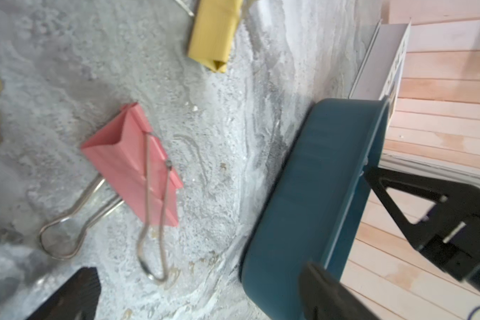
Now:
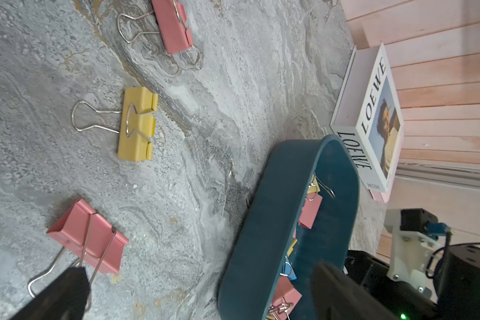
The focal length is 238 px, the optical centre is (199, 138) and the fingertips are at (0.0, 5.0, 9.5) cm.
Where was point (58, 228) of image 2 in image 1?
[110, 141]
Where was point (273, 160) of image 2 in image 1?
[317, 118]
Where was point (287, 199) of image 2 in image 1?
[342, 163]
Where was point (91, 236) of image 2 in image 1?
[151, 165]
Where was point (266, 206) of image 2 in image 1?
[310, 169]
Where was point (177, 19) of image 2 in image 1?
out of view
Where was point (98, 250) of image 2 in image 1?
[158, 189]
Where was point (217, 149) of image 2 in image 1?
[274, 88]
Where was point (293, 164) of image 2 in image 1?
[347, 125]
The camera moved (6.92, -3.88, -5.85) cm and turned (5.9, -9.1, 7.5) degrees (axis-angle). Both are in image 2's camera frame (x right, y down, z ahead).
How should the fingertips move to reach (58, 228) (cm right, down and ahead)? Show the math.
Same point in image 1: (110, 141)
Lens distortion: small
With the camera's turn undone = (110, 141) rotated by (-5.9, 9.1, -7.5) degrees = (153, 174)
Parallax in x = 153 − 58 = 95 px
Pixels from centre = 153 − 199 = -46 px
Depth = (focal length × move right − pixels from centre × move ahead) ÷ parallax = (238 × 6.92 − (-46) × (-5.85)) ÷ 95 = (1646.96 − 269.1) ÷ 95 = 1377.86 ÷ 95 = 14.5 cm
Right of the camera ≈ -8.5 cm
Down from the camera ≈ 5.1 cm
From the fingertips = (right, down, depth) − fingertips = (-8.5, 5.1, 14.5) − (0.0, 5.0, 9.5) = (-8.5, 0.1, 5.0) cm
Between the fingers? no
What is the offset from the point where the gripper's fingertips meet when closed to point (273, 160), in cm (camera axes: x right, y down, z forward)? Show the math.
Same point in image 1: (317, 118)
Lens distortion: small
With the camera's turn undone = (317, 118) rotated by (-5.9, 9.1, -7.5) degrees = (365, 123)
Parallax in x = 365 − 273 = 92 px
Pixels from centre = 365 − 199 = 166 px
Depth = (focal length × move right − pixels from centre × move ahead) ÷ parallax = (238 × 6.92 − 166 × (-5.85)) ÷ 92 = (1646.96 − (-971.1)) ÷ 92 = 2618.06 ÷ 92 = 28.5 cm
Right of the camera = (x − centre x) × depth ÷ focal length = (273 − 199) × 28.5 ÷ 238 = 8.9 cm
Down from the camera = (y − centre y) × depth ÷ focal length = (160 − 138) × 28.5 ÷ 238 = 2.6 cm
From the fingertips = (right, down, depth) − fingertips = (8.9, 2.6, 28.5) − (0.0, 5.0, 9.5) = (8.9, -2.4, 19.0) cm
Between the fingers? no
